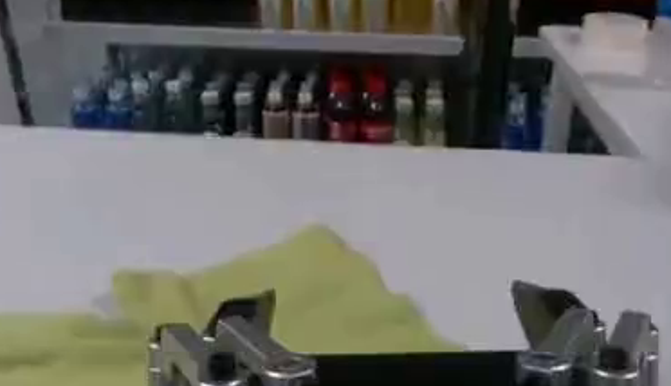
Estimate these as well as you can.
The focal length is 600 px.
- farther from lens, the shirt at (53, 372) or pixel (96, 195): Pixel (96, 195)
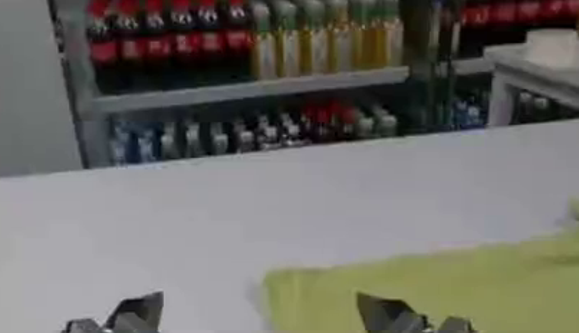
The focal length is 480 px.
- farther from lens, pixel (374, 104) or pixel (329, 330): Pixel (374, 104)
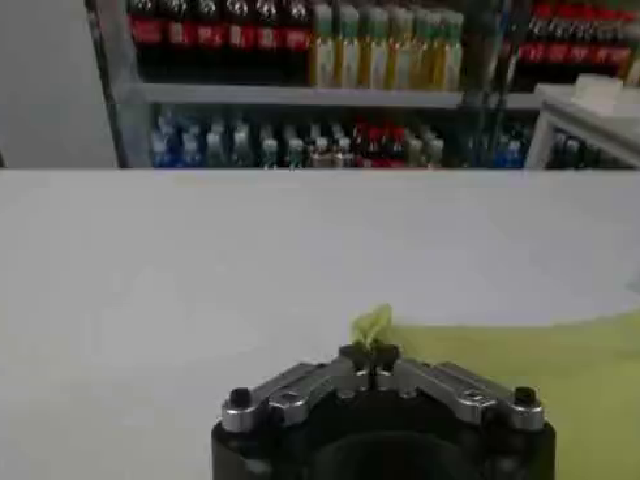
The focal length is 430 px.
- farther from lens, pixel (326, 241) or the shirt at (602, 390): Pixel (326, 241)
